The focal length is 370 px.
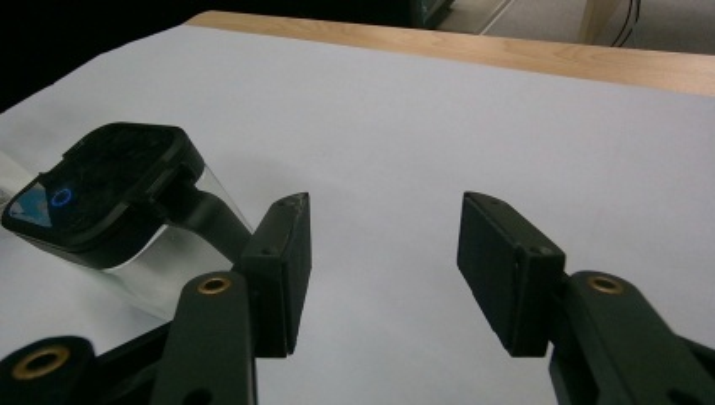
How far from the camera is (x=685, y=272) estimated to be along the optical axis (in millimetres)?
168

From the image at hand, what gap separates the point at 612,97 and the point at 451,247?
0.545ft

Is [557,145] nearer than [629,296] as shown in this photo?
No

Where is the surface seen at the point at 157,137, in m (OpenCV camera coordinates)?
(-0.098, -0.032, 0.179)

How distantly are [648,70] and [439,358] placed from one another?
0.29 metres

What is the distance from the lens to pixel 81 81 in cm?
48.4

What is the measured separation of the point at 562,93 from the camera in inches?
10.46

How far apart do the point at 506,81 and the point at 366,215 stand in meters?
0.16

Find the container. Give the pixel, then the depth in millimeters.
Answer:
(113, 206), 152 millimeters

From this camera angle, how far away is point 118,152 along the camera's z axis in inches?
7.04

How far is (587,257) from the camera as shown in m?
0.18

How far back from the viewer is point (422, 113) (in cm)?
28.5

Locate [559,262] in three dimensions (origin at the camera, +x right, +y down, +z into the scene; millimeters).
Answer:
(39, 12, 70)

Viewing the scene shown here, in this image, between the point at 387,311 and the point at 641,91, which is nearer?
the point at 387,311

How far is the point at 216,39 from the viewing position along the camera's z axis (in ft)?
1.58

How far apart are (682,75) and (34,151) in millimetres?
595

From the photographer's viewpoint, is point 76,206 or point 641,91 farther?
point 641,91

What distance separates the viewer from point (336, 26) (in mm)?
469
